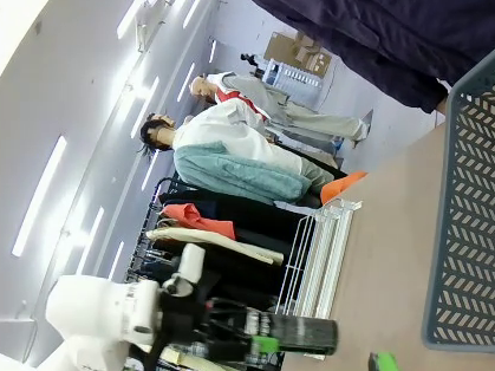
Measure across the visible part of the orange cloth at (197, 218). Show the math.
True span ≈ 34.2 cm
Endpoints: (168, 205), (234, 235)
Apparent span = sqrt((234 - 168)^2 + (235 - 205)^2) = 72 px
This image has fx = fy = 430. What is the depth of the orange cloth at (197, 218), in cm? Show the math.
Depth = focal length * true span / apparent span = 430 * 34.2 / 72 = 204.3 cm
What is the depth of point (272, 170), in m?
2.223
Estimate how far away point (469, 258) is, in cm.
41.2
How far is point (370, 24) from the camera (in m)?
0.635
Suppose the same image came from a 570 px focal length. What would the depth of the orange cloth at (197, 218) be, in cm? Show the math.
Depth = focal length * true span / apparent span = 570 * 34.2 / 72 = 270.8 cm
